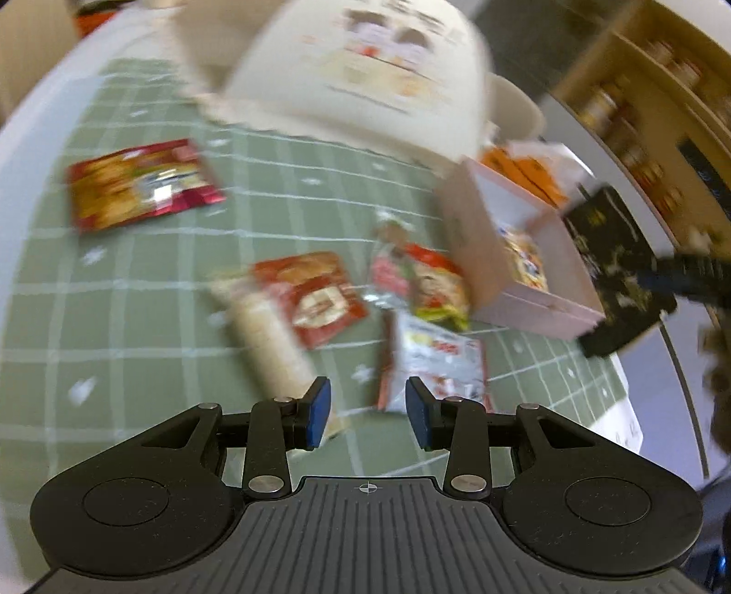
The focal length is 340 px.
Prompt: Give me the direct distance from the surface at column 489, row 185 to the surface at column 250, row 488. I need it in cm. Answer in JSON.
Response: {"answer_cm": 44.8}

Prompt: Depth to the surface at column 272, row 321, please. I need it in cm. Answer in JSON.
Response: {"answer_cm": 20.9}

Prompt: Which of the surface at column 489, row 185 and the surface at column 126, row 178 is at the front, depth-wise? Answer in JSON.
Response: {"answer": "surface at column 126, row 178"}

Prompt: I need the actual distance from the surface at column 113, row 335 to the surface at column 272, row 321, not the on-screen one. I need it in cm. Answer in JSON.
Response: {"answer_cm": 10.6}

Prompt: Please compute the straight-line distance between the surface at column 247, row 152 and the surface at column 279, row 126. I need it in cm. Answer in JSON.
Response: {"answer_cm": 7.0}

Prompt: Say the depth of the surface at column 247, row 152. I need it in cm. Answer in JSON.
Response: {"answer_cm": 31.0}

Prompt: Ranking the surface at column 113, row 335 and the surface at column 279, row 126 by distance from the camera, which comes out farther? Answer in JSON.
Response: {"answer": "surface at column 279, row 126"}

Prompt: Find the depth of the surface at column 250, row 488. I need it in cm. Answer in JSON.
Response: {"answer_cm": 5.8}

